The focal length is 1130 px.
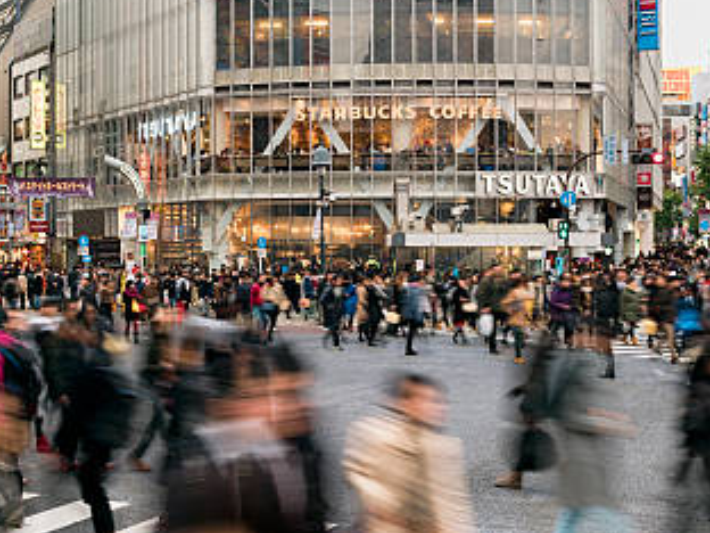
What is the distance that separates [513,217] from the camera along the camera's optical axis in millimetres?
57251

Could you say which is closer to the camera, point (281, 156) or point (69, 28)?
point (281, 156)

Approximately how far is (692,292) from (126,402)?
75.8 feet

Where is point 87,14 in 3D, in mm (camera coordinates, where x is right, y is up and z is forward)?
(-17500, 16485, 73206)

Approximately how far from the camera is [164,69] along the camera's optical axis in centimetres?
6282

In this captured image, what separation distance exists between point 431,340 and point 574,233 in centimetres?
1902

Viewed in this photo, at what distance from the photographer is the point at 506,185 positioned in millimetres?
56780

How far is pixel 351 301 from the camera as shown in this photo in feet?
102

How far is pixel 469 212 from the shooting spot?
188 ft

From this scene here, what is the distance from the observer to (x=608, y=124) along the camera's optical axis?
6035 cm

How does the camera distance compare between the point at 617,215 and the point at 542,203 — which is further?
the point at 617,215

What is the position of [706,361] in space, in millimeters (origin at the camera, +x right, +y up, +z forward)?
(2635, -711, 8779)

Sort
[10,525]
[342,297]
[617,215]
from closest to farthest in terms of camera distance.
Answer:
[10,525], [342,297], [617,215]

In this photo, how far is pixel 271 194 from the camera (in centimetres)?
5722

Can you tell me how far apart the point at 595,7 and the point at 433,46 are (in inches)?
331

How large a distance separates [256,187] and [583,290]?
30.7 m

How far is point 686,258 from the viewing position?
6195 cm

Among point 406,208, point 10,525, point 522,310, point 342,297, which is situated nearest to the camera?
point 10,525

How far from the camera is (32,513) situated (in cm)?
1060

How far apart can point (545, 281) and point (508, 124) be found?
67.9 ft

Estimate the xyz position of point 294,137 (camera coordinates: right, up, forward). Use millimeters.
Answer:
(-3082, 6548, 57720)

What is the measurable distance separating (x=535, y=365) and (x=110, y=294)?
21.2m
